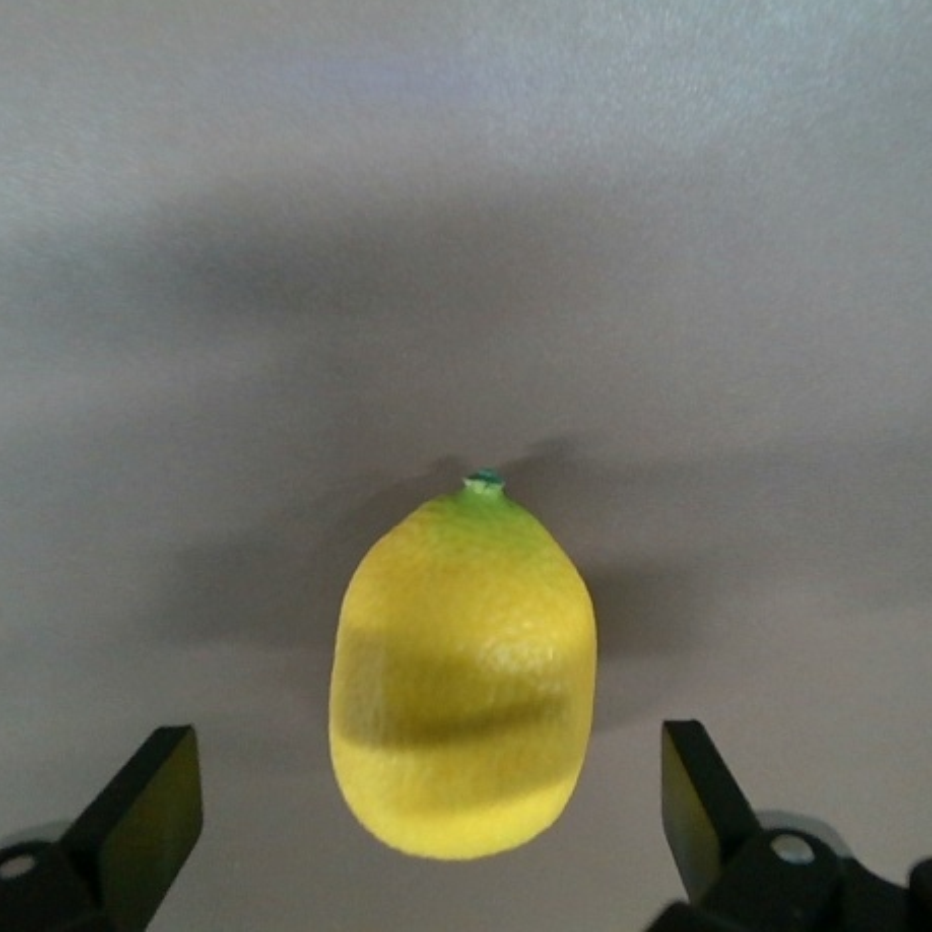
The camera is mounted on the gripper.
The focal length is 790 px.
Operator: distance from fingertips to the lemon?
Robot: 17 mm
